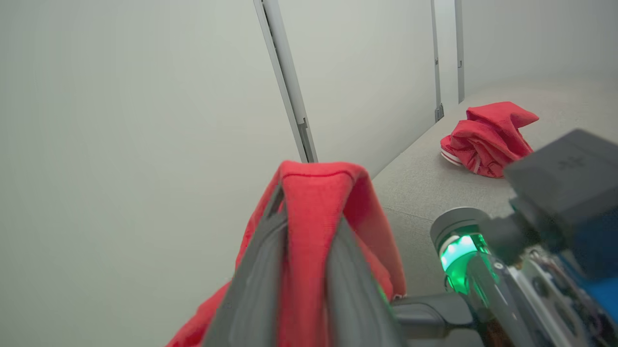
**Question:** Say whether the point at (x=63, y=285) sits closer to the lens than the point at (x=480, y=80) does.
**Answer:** Yes

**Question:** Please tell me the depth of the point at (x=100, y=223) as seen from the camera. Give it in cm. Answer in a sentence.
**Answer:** The estimated depth of the point at (x=100, y=223) from the camera is 44 cm.

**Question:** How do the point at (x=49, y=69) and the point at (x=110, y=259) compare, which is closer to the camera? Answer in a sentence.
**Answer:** Of the point at (x=49, y=69) and the point at (x=110, y=259), nearest the camera position is the point at (x=49, y=69).

